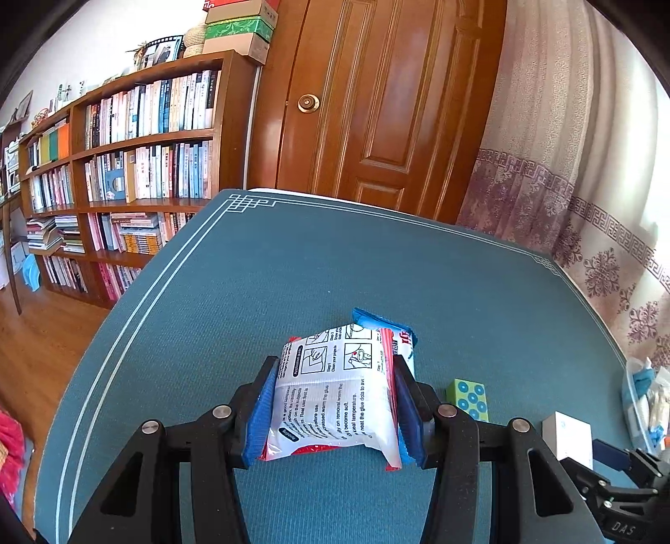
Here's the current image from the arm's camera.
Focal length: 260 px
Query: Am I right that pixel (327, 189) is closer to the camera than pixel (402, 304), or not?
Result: no
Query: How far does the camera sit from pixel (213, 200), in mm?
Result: 375
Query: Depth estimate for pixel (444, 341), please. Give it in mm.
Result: 224
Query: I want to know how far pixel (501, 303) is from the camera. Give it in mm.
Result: 290
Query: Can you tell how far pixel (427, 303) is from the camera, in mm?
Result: 264
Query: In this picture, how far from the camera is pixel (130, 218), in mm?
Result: 759
